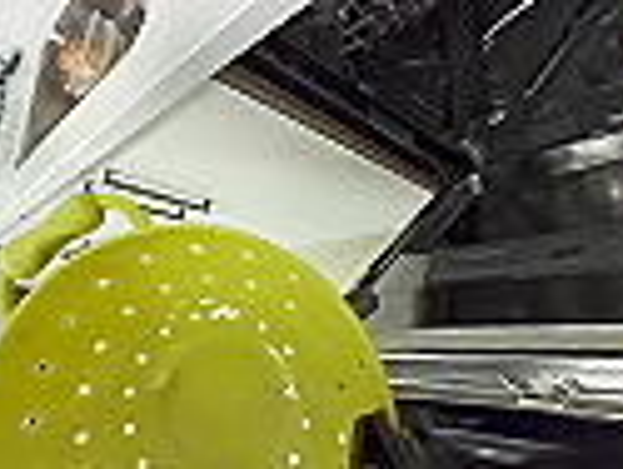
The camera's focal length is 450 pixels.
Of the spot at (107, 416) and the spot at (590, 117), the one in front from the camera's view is the spot at (107, 416).
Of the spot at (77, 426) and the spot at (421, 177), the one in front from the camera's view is the spot at (77, 426).
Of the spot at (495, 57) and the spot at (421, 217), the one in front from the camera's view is the spot at (421, 217).
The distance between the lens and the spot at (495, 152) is 848 mm.
